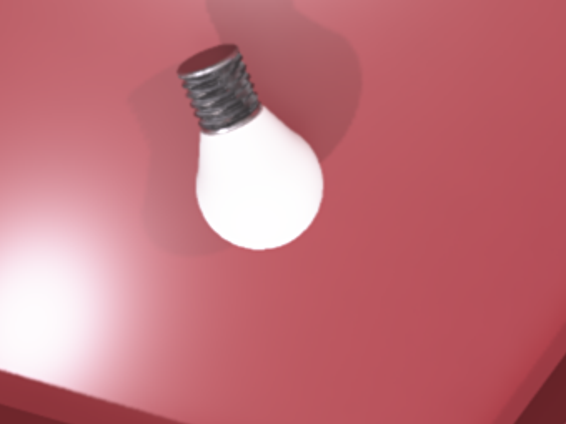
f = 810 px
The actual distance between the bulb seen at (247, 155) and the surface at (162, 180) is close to 43 millimeters.
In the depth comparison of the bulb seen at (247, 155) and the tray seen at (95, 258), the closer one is the bulb.
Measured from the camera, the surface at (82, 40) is 211 millimeters away.
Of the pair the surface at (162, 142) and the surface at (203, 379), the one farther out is the surface at (203, 379).
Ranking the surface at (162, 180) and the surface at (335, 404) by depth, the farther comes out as the surface at (335, 404).
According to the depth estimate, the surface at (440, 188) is 236 millimeters from the camera.
